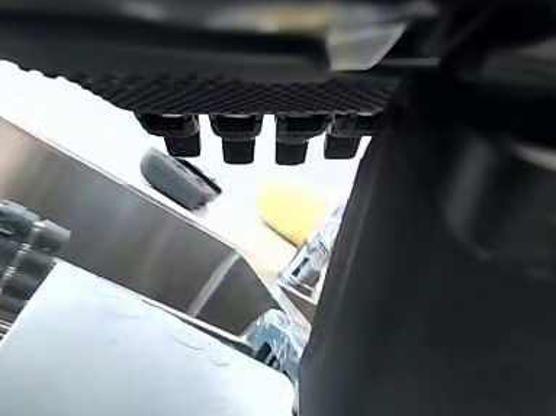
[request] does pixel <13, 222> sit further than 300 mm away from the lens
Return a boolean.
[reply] False
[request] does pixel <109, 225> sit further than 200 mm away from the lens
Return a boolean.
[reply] True
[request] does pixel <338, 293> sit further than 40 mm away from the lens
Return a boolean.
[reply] True
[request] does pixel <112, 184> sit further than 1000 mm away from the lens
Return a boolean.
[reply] False
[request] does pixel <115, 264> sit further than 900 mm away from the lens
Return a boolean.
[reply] False
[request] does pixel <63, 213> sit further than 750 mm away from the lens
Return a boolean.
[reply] False
